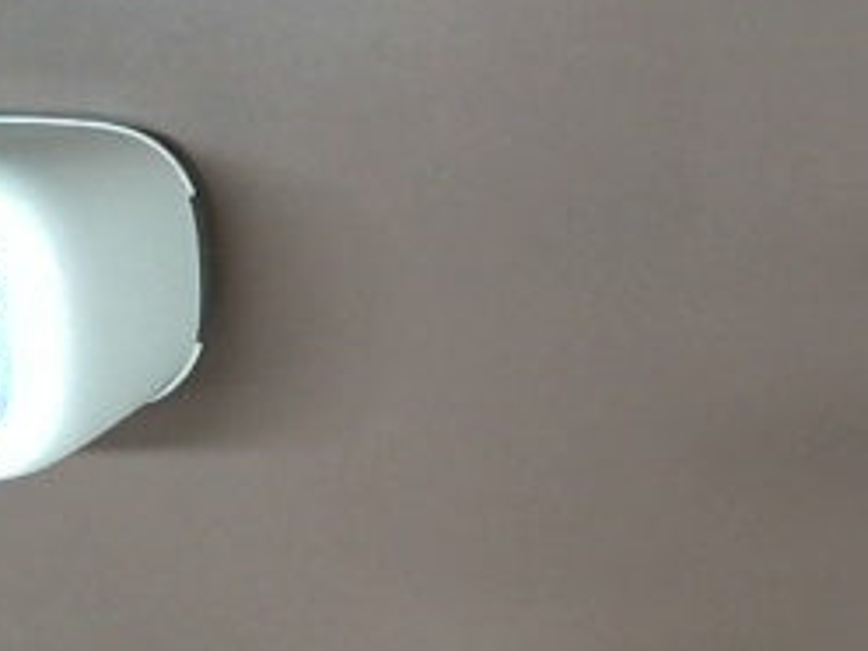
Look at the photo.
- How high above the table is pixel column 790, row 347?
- 0.000 m.
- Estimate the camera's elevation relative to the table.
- 0.637 m.
